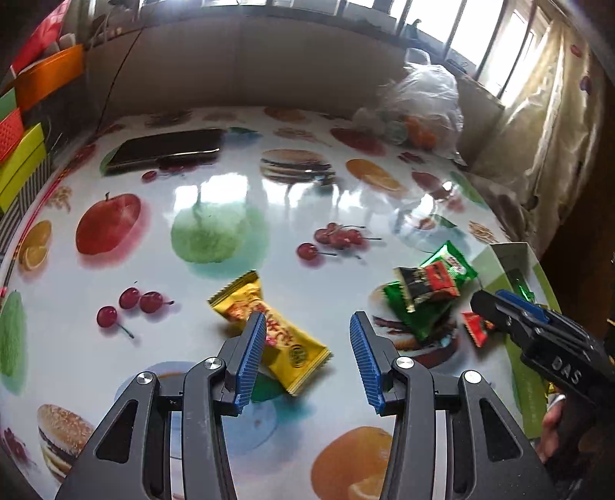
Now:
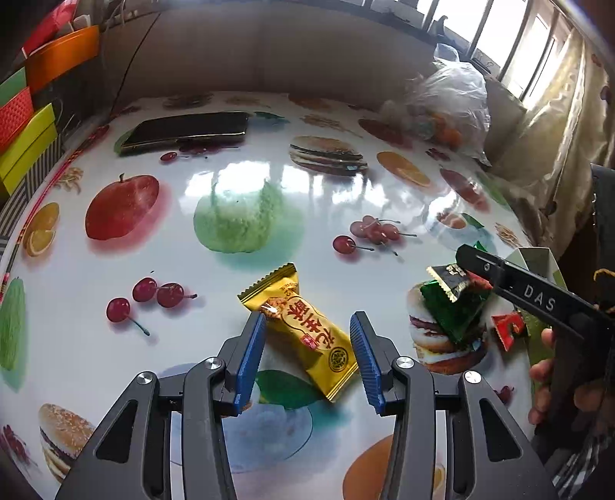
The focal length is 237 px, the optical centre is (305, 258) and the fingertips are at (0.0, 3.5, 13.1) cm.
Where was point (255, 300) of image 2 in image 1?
[223, 304]
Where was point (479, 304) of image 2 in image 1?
[447, 302]
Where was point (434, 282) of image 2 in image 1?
[398, 282]
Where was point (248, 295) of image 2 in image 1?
[217, 300]
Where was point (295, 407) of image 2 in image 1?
[261, 400]
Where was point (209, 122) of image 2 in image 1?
[186, 140]
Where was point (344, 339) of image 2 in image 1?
[302, 337]
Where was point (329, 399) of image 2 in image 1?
[290, 393]
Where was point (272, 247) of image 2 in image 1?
[239, 256]
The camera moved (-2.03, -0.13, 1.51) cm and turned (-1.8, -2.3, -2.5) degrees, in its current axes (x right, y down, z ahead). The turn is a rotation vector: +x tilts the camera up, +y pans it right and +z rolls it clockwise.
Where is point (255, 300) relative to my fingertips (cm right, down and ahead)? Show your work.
Match in image 1: (223, 304)
Lens distortion: too large to triangulate
Depth by eye ≈ 13.3 cm
Right of the camera = (x − centre x) × depth / focal length = (255 − 305) × 13.3 / 237 = -2.8 cm
Down from the camera = (y − centre y) × depth / focal length = (300 − 258) × 13.3 / 237 = 2.4 cm
Offset = (right, down, depth) − fingertips = (-2.8, 2.4, 13.3) − (0.0, 3.5, 13.1) = (-2.8, -1.1, 0.2) cm
Between the fingers? maybe
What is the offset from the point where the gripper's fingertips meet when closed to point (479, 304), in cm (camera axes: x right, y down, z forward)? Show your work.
Match in image 1: (447, 302)
Lens distortion: too large to triangulate
Depth by eye ≈ 16.3 cm
Right of the camera ≈ 15.1 cm
Down from the camera ≈ 4.0 cm
Offset = (right, down, depth) − fingertips = (15.1, 4.0, 16.3) − (0.0, 3.5, 13.1) = (15.1, 0.5, 3.2) cm
Between the fingers? no
